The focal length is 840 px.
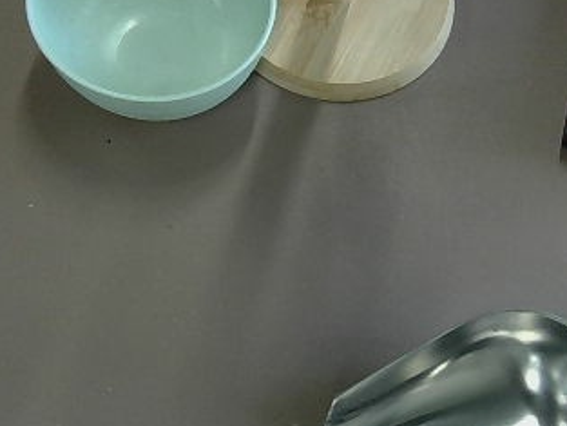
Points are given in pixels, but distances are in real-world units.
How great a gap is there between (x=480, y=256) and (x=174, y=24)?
23.2cm

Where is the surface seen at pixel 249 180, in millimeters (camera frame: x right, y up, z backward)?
(-20, 19, -493)

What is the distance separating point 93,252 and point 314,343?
13.2 cm

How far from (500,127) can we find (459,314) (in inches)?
4.98

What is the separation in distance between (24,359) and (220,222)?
129 millimetres

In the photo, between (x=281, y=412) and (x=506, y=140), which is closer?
(x=281, y=412)

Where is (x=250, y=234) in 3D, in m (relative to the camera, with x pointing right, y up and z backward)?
(-0.018, -0.013, -0.478)

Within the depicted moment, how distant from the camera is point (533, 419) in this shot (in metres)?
0.41

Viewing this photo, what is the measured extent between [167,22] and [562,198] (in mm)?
261

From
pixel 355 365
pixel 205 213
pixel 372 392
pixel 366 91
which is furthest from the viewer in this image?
pixel 366 91

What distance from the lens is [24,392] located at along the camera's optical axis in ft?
1.43

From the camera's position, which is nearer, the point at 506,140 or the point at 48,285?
the point at 48,285

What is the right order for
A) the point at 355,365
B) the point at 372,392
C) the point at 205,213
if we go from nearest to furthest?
the point at 372,392 → the point at 355,365 → the point at 205,213

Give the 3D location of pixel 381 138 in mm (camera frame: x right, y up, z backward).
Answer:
(59, 45, -509)

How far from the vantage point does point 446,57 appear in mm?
536

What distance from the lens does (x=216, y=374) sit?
1.451 ft

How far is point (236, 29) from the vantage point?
1.662 feet

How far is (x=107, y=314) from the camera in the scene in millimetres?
455

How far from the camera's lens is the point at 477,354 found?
417 mm

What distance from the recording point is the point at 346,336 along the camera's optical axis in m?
0.45

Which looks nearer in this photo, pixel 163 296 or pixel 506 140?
pixel 163 296

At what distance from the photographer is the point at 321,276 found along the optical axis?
469 mm

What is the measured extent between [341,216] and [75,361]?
0.17m
